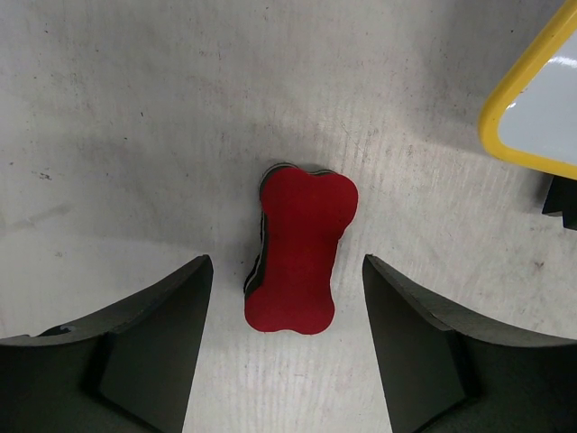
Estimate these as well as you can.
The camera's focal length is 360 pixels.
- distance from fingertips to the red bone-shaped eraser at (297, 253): 1 centimetre.
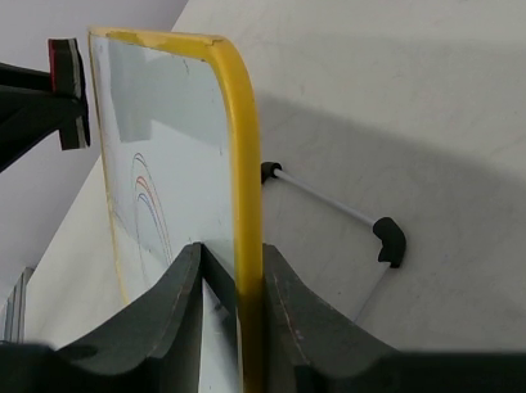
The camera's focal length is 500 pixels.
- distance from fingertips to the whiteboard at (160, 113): 6 centimetres.
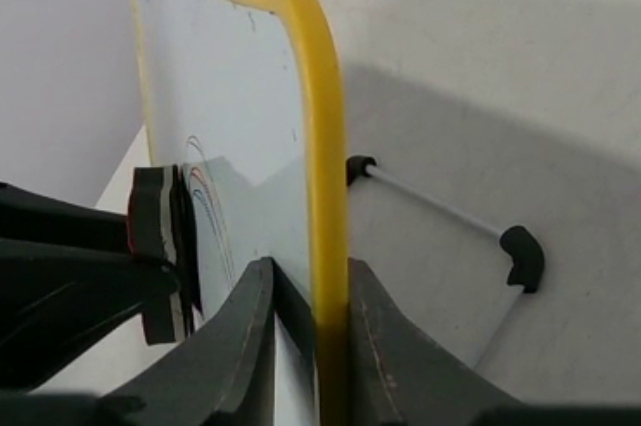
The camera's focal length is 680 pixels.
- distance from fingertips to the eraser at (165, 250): 12 centimetres.
